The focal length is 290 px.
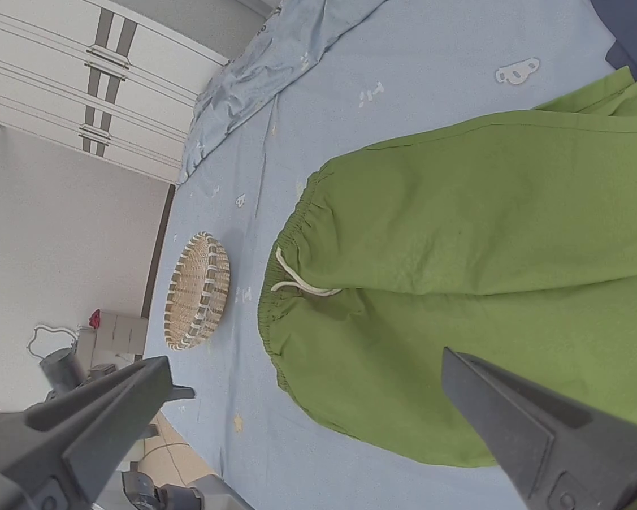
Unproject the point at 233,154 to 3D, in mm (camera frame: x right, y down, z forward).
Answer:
(-252, -297, 814)

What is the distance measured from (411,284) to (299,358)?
15.3 cm

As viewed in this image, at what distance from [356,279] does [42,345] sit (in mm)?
3648

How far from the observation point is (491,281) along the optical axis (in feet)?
0.766

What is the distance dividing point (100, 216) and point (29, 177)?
0.906m

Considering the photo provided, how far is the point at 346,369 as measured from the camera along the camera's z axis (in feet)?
0.946

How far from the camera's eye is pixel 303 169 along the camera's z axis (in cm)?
51.3

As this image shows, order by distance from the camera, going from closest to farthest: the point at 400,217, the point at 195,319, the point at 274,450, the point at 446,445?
1. the point at 446,445
2. the point at 400,217
3. the point at 274,450
4. the point at 195,319

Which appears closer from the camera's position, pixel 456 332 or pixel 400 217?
pixel 456 332

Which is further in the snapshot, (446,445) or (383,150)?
(383,150)

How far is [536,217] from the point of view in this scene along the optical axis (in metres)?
0.213

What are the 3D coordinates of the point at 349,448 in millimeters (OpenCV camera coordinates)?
(38, 227, 316)

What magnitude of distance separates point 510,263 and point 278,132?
0.556m

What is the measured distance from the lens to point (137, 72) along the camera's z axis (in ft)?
3.823

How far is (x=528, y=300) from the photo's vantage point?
21.3cm

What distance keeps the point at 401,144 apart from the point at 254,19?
5.106 feet

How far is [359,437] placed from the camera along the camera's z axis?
0.286 m

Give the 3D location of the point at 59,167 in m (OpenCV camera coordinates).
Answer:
(-2.733, -0.850, 2.309)

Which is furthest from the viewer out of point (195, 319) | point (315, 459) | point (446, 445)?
point (195, 319)

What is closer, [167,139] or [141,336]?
[167,139]

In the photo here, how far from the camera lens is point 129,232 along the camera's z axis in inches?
112.05

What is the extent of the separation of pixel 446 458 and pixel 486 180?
0.827 ft

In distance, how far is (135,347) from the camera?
279.6 centimetres
